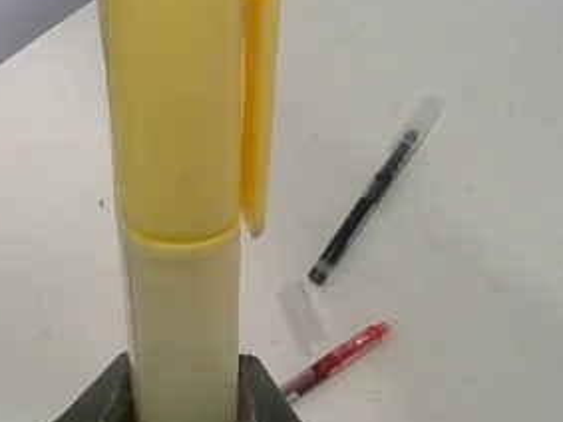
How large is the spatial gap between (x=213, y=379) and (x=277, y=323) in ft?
1.091

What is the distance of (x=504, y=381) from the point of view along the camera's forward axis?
1.201 ft

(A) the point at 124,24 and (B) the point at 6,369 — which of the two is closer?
(A) the point at 124,24

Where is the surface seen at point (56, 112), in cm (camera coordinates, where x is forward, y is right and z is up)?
(63.1, -18.3, 7.9)

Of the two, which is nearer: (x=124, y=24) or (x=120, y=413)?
(x=124, y=24)

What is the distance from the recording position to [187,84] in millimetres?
76

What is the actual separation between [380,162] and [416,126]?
0.108 feet

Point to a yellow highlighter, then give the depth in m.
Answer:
(180, 198), 0.082 m

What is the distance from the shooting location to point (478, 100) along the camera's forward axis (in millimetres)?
487

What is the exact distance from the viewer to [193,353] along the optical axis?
94 mm

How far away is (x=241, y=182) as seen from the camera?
92 mm

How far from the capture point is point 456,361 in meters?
0.380

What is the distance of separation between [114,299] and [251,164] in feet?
1.329

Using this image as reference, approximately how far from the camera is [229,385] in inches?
3.97

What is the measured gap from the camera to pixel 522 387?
1.187 ft

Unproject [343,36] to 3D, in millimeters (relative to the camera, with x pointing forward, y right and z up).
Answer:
(569, 42, 122)

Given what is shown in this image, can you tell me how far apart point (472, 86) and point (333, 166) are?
0.098m

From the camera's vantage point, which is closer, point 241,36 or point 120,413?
point 241,36
